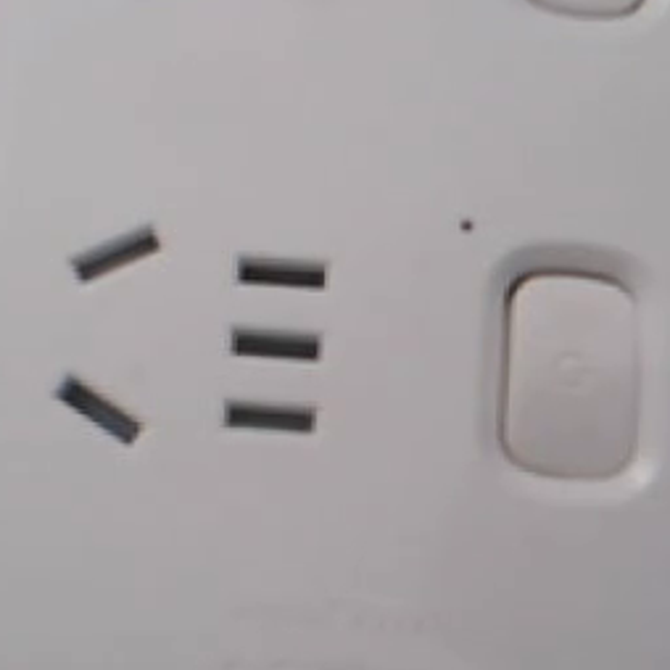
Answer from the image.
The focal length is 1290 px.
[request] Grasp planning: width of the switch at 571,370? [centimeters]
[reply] ~1 cm
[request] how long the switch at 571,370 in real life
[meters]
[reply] ~0.02 m
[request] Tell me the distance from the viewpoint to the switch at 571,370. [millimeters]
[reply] ~109 mm
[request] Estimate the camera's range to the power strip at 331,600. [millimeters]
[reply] ~104 mm
